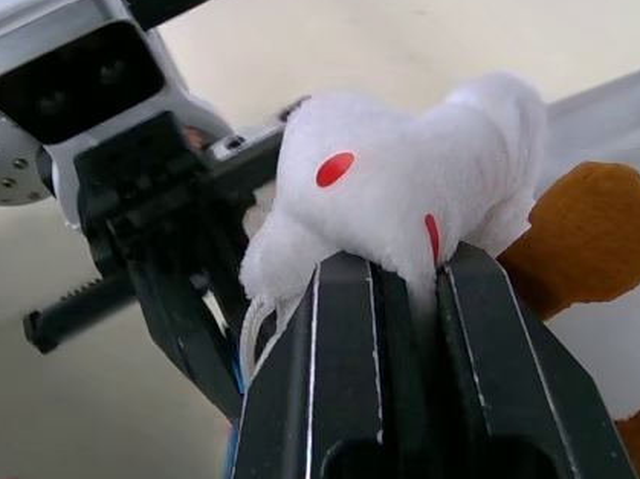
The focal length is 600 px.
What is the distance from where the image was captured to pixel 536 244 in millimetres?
98

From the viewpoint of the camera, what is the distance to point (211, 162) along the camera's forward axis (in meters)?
0.183

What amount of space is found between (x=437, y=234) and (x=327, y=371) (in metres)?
0.031

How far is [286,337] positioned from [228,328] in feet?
0.359

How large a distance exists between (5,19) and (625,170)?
149 mm

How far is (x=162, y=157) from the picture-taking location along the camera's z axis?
7.13 inches

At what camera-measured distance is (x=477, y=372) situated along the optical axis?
6.3cm

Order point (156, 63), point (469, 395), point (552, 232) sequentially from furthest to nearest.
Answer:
point (156, 63) > point (552, 232) > point (469, 395)

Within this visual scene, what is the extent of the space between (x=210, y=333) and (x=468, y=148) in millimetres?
94

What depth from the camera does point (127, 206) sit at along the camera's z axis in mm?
178

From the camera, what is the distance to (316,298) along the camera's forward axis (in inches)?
2.82

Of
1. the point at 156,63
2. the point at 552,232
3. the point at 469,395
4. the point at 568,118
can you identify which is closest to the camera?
the point at 469,395

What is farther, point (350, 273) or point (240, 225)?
point (240, 225)

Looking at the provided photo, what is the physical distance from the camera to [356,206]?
85 millimetres

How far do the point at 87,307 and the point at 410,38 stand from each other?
0.307 metres

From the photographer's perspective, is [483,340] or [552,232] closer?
[483,340]

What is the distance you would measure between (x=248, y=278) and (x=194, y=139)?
0.301ft

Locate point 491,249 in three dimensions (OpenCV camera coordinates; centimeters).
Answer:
(2.8, 0.2, 9.9)

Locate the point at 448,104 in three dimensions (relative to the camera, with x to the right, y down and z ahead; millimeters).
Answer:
(23, -24, 106)

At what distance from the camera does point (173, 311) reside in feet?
0.548

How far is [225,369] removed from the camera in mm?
158

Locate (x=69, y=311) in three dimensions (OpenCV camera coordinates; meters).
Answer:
(-0.078, 0.022, 0.189)
